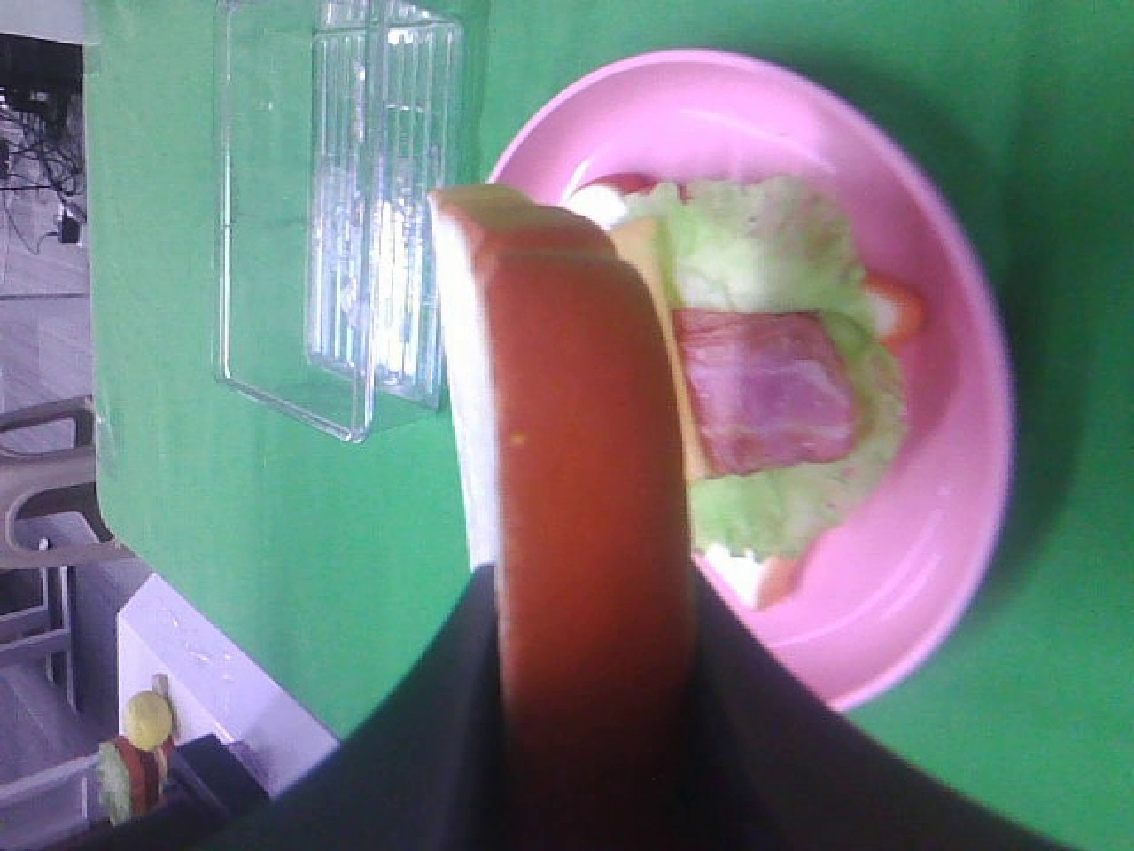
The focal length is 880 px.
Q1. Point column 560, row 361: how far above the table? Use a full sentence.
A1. Measured up from the table, point column 560, row 361 is at 19.6 cm.

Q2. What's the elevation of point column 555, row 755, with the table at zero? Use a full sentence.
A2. Relative to the table, the height of point column 555, row 755 is 19.9 cm.

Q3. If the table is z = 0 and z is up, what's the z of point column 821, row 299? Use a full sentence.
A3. Measured up from the table, point column 821, row 299 is at 2.9 cm.

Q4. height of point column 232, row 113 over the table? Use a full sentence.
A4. Relative to the table, the height of point column 232, row 113 is 3.8 cm.

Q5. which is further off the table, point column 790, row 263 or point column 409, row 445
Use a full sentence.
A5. The one that's higher is point column 790, row 263.

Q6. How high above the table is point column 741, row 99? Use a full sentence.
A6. Relative to the table, the height of point column 741, row 99 is 1.6 cm.

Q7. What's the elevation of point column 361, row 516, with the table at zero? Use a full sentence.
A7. Point column 361, row 516 is 0.0 cm above the table.

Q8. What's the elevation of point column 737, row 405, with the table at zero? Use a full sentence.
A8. Point column 737, row 405 is 3.6 cm above the table.

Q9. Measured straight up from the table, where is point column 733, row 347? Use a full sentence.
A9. Relative to the table, the height of point column 733, row 347 is 3.4 cm.

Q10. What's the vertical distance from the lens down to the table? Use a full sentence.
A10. The camera is 25.6 cm above the table.

